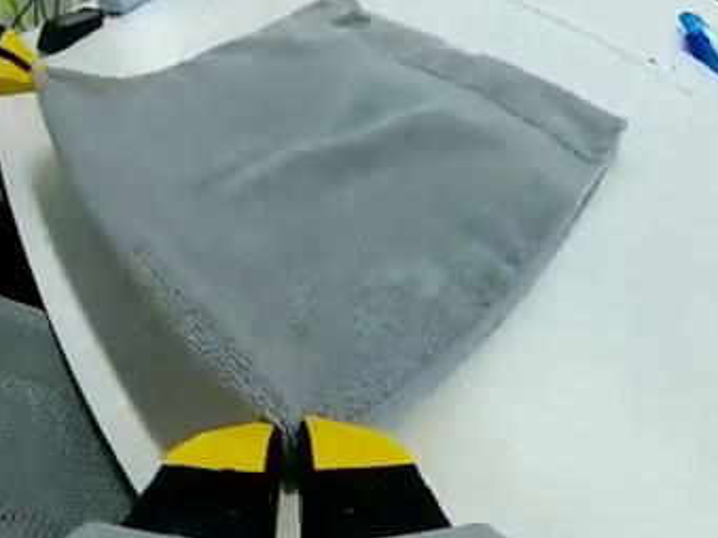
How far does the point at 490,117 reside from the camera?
30.3cm

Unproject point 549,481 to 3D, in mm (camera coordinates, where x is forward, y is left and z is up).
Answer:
(181, -93, -100)

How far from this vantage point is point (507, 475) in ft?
0.603

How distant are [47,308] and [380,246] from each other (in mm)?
202

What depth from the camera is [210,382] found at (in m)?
0.207

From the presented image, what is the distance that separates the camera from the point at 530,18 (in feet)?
1.416

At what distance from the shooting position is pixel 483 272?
0.759 feet

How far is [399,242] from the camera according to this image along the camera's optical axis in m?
0.237

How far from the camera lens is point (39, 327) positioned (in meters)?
0.216

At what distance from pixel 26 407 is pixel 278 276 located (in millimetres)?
149

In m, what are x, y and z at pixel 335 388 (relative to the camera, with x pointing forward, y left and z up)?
(0.192, 0.009, -0.052)

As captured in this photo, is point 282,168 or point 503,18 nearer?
point 282,168

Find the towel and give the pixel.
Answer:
(316, 172)

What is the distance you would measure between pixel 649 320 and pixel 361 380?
0.575 ft

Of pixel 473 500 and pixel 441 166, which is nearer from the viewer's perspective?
pixel 473 500

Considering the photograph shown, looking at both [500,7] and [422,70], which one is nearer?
[422,70]

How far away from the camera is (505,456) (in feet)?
0.619

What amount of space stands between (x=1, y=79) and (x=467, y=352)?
331 mm
